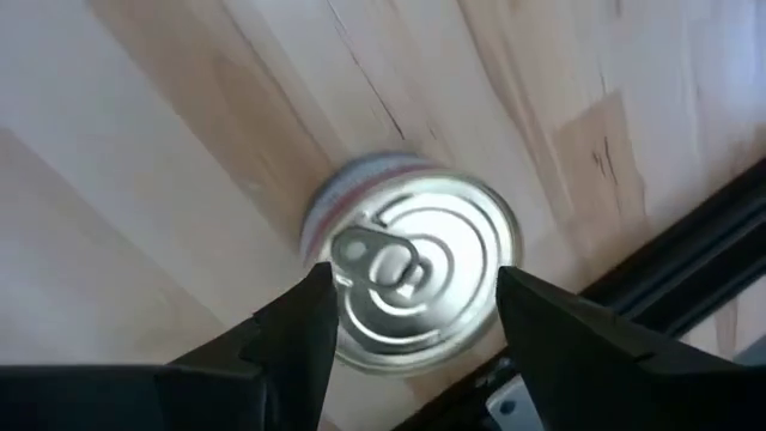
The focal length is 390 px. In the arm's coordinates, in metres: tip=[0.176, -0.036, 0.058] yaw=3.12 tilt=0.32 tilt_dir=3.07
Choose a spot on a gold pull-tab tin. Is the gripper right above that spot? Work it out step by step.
Gold pull-tab tin: pixel (412, 269)
Where the gripper would land: (390, 242)
Error right in the image ≈ 0.008 m
Error up in the image ≈ -0.012 m
Image right, in the arm's axes = (cos(yaw), sin(yaw)) = (cos(3.12), sin(3.12)) = (-1.000, 0.022)
Image up, in the arm's axes = (-sin(yaw), cos(yaw)) = (-0.022, -1.000)
Move = error right × image right + error up × image up = 0.008 × (-1.000, 0.022) + (-0.012) × (-0.022, -1.000) = (-0.008, 0.012) m
Goal = tip + move = (0.176, -0.036) + (-0.008, 0.012) = (0.168, -0.024) m
Length of the move = √((-0.008)² + 0.012²) = 0.014 m
Lined up (within 0.02 m)? 0.014 < 0.02, so yes
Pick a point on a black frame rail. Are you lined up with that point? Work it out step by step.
Black frame rail: pixel (670, 259)
Where the gripper would land: (390, 242)
Error right in the image ≈ 0.191 m
Error up in the image ≈ -0.052 m
Image right, in the arm's axes = (cos(yaw), sin(yaw)) = (cos(3.12), sin(3.12)) = (-1.000, 0.022)
Image up, in the arm's axes = (-sin(yaw), cos(yaw)) = (-0.022, -1.000)
Move = error right × image right + error up × image up = 0.191 × (-1.000, 0.022) + (-0.052) × (-0.022, -1.000) = (-0.190, 0.056) m
Goal = tip + move = (0.176, -0.036) + (-0.190, 0.056) = (-0.014, 0.020) m
Length of the move = √((-0.190)² + 0.056²) = 0.198 m
Lined up (within 0.02 m)? 0.198 ≥ 0.02, so no
